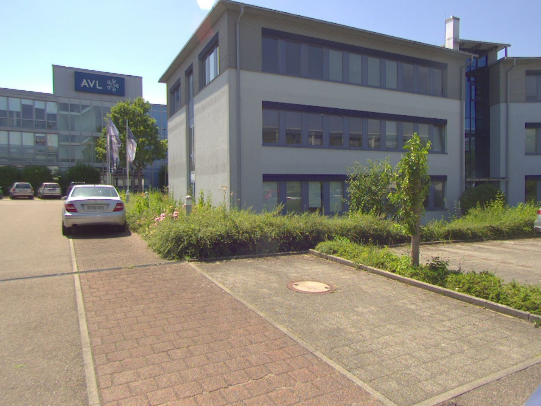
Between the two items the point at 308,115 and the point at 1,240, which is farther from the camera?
the point at 308,115

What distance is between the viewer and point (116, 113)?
125ft

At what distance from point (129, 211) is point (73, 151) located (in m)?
38.8

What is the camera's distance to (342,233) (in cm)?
905

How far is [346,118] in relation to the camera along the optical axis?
1896 cm

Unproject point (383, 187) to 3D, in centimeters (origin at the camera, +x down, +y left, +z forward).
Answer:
(-47, -366, 1213)

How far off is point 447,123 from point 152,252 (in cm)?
2013

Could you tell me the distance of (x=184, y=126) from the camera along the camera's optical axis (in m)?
23.0

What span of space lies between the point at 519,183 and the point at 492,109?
483 cm

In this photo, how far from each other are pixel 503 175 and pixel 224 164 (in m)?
18.1

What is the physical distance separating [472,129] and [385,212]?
619 inches

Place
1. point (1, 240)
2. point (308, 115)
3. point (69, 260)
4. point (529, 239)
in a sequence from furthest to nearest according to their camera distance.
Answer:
point (308, 115) > point (529, 239) > point (1, 240) > point (69, 260)

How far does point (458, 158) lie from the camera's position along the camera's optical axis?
22544mm

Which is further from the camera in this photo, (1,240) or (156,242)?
(1,240)

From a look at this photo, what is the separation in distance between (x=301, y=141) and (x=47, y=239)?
11.6 metres

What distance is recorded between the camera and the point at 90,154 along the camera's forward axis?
45789 mm

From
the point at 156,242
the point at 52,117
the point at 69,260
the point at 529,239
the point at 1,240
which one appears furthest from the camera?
the point at 52,117

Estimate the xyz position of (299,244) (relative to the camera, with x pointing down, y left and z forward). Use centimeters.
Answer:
(91, -67, 864)

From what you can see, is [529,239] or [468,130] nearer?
[529,239]

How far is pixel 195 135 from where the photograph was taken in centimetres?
2074

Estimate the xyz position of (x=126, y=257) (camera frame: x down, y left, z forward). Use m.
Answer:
(1.04, 2.89, 7.42)

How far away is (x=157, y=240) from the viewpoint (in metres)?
7.92

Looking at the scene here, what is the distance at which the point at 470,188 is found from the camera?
69.0 ft
